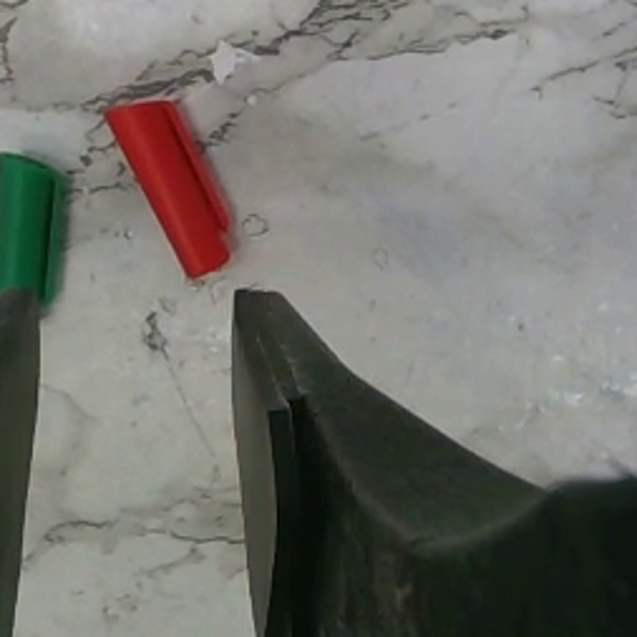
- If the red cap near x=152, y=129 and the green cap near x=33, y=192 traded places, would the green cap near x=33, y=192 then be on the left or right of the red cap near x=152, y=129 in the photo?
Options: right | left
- right
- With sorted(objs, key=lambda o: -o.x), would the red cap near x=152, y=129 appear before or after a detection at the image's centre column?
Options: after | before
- after
